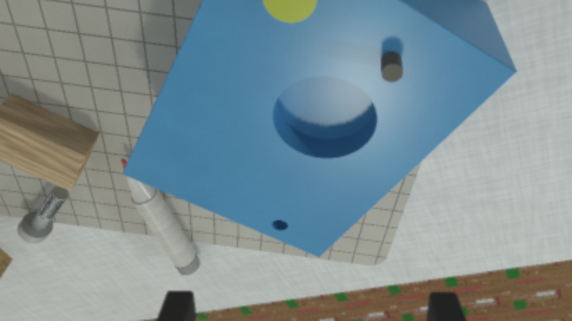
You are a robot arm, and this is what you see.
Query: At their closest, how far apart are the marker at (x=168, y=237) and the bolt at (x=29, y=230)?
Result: 48 mm
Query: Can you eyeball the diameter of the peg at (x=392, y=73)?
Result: 8 mm
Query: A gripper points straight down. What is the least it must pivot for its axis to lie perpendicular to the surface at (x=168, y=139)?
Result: 0 deg
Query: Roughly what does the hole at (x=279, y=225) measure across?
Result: 9 mm
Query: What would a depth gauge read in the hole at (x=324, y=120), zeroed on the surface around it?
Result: 14 mm
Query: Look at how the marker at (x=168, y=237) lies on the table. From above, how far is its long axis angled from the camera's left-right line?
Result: 76 deg
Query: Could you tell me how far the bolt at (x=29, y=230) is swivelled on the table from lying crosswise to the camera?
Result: 52 deg
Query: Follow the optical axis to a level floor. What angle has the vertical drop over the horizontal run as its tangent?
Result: 46 deg
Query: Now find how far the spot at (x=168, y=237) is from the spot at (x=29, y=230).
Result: 108 mm
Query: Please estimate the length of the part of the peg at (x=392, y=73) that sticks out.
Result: 10 mm
